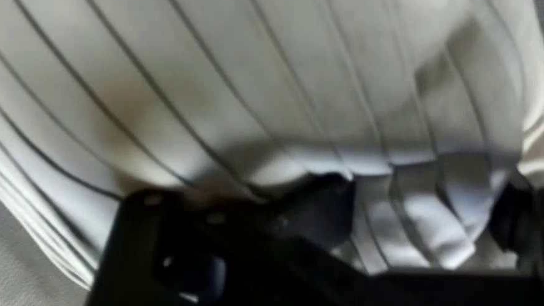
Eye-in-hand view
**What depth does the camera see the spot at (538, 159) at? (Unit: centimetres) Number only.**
14.4

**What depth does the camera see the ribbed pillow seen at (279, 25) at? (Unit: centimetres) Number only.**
10.6

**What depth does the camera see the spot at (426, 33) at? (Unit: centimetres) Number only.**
11.2

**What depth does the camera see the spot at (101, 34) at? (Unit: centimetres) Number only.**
10.6

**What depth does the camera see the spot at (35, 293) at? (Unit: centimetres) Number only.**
32.5

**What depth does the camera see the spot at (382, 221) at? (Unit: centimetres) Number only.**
13.4

